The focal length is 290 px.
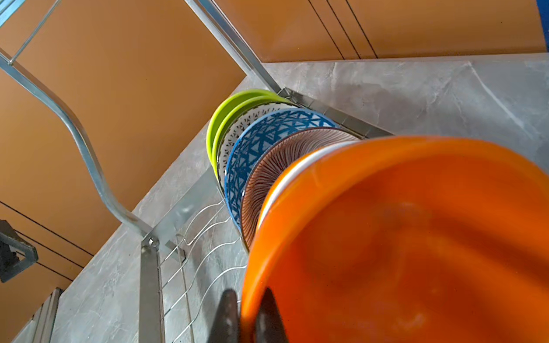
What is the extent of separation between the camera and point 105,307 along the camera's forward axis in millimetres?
510

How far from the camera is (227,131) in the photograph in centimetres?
27.5

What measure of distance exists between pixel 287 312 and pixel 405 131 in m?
0.255

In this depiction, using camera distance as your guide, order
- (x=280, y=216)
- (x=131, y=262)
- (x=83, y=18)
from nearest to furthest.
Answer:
(x=280, y=216)
(x=131, y=262)
(x=83, y=18)

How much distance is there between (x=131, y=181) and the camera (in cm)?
73.2

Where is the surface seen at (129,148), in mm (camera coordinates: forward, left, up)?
(707, 365, 54)

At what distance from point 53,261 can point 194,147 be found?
433 millimetres

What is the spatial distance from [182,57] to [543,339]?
29.66 inches

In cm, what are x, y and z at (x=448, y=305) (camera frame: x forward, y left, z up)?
(13.7, -7.2, -5.1)

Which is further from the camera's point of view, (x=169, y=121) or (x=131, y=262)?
(x=169, y=121)

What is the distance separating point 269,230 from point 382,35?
420 mm

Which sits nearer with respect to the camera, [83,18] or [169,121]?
[83,18]

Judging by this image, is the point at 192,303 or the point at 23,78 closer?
the point at 23,78

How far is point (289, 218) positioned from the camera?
0.267ft

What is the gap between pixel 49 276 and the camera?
69.9 cm

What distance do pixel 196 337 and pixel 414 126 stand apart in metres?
0.320

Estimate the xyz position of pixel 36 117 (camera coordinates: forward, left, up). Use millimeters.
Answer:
(595, 524, 110)

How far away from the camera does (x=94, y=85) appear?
0.632 m

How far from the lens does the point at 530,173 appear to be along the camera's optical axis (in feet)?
0.311

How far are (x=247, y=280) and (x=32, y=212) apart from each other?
78.4cm

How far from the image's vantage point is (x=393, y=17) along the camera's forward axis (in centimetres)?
38.3

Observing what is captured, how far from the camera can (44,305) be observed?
0.697 metres

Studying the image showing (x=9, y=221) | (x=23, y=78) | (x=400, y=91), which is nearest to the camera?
(x=23, y=78)
